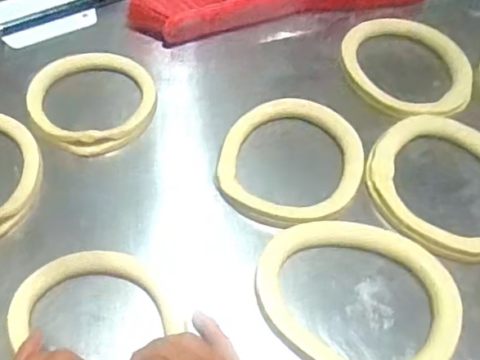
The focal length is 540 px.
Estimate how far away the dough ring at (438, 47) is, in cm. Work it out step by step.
Edge pixels: (342, 65), (471, 65)
Actual size: about 15.7 cm
Apparent size = 471 - 342 = 129 px
Depth = focal length * actual size / apparent size = 540 * 15.7 / 129 = 65.7 cm
